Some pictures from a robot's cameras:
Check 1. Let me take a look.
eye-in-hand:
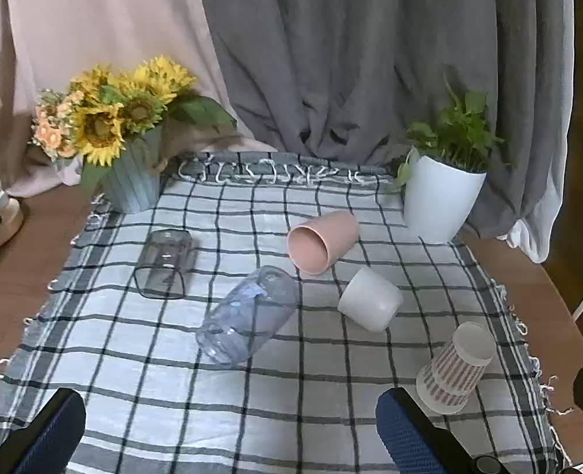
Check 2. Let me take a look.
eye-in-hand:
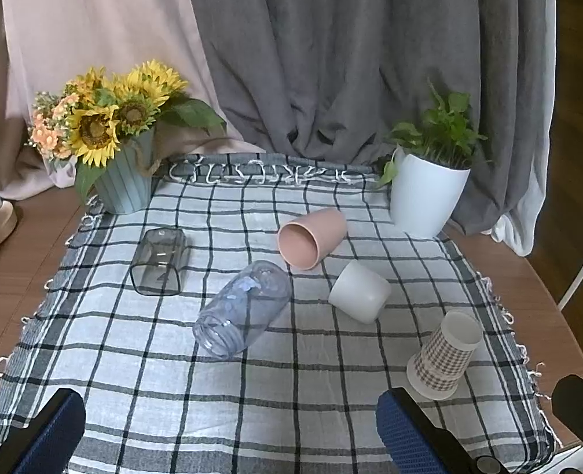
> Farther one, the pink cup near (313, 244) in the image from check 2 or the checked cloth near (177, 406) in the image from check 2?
The more distant is the pink cup.
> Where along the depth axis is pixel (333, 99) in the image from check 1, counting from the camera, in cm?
Somewhere near 65.3 centimeters.
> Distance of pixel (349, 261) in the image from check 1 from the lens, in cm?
It's roughly 54.6 centimeters from the lens.
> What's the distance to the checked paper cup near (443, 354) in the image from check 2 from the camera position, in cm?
Close to 34.6 centimeters.
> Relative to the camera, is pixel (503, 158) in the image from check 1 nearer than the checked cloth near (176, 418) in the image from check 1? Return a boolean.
False
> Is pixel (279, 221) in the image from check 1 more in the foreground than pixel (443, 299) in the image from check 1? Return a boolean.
False
